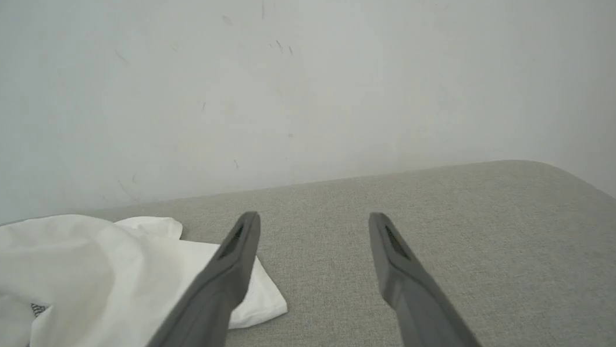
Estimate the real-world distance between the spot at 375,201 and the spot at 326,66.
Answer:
26.9 centimetres.
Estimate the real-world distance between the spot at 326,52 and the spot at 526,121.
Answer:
42.6 centimetres.
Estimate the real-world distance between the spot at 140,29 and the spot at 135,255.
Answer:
40.7 centimetres.
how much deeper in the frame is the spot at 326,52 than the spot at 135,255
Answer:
24.1 centimetres.
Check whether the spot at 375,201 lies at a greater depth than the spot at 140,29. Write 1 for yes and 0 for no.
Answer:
0
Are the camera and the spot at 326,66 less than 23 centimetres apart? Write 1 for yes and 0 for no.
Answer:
0
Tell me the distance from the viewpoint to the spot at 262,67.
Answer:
51.4 centimetres.
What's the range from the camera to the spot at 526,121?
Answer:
56.0 centimetres.
